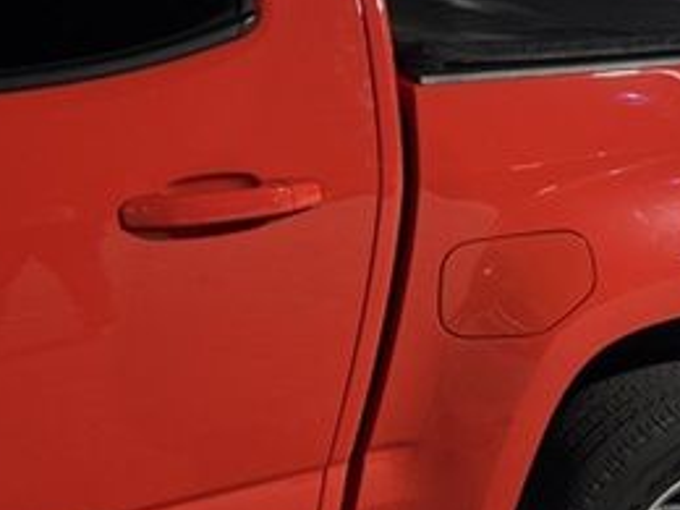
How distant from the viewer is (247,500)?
204cm

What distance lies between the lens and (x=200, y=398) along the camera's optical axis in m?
1.93

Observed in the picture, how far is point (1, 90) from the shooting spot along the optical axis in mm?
1779

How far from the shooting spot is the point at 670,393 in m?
2.35

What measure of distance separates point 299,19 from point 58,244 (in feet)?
1.60

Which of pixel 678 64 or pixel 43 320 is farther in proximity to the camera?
pixel 678 64

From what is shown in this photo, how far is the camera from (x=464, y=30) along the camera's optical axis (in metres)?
2.55

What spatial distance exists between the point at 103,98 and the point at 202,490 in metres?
0.62

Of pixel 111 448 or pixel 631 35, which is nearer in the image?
pixel 111 448

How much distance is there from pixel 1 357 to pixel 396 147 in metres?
0.65

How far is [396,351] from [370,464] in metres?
0.21

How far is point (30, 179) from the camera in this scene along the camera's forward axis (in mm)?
1750

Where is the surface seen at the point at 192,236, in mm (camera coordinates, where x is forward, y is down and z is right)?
(1850, -25, -208)

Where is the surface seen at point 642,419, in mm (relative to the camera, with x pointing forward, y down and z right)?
(2292, 306, 562)

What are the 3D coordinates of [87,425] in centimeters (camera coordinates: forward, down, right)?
(186, 25, -36)

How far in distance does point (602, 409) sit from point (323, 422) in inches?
23.3

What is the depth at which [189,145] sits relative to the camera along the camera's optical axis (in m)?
1.84

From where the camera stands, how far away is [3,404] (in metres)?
1.80

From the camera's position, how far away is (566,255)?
2088 mm

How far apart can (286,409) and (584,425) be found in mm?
621
